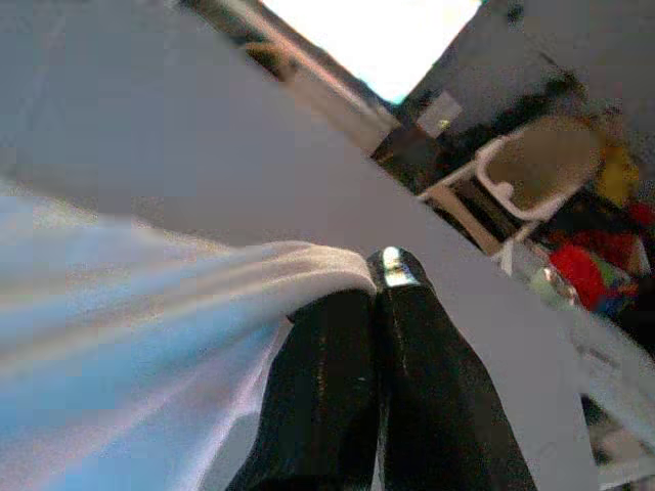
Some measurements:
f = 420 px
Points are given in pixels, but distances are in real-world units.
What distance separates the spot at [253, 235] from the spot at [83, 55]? 24.0 centimeters
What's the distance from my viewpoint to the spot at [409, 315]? 7.1 centimeters
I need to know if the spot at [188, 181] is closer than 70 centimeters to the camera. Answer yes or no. Yes
